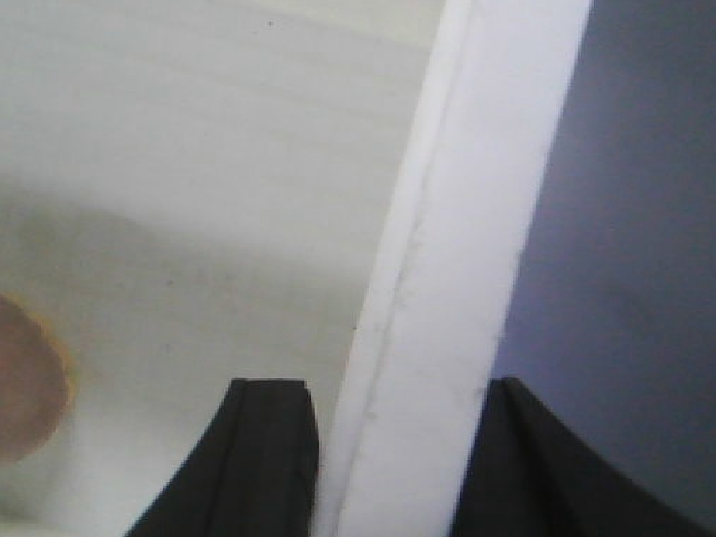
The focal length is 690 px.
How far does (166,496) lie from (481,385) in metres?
0.040

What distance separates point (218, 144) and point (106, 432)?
13.9 cm

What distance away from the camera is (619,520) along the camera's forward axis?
0.242ft

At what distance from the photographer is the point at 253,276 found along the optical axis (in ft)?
1.056

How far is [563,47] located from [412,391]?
47 millimetres

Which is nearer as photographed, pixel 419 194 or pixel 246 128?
pixel 419 194

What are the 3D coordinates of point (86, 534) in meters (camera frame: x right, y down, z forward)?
(-0.119, 0.117, 0.313)

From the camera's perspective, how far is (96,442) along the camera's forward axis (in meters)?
0.310

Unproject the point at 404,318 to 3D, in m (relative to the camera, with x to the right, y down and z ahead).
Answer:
(0.006, 0.006, 0.086)

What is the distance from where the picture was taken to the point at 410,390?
86 mm

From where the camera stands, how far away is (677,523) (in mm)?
74

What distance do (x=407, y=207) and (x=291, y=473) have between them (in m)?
0.036

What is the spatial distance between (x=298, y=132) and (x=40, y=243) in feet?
0.440

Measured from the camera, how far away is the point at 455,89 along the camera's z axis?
87mm

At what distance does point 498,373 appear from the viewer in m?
0.405

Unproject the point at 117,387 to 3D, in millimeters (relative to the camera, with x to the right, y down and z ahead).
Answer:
(-111, 55, 328)

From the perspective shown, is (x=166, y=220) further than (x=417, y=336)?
Yes

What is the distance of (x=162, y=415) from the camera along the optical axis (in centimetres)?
31.0

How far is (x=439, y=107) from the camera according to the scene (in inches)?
3.46

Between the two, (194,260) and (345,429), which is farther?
(194,260)
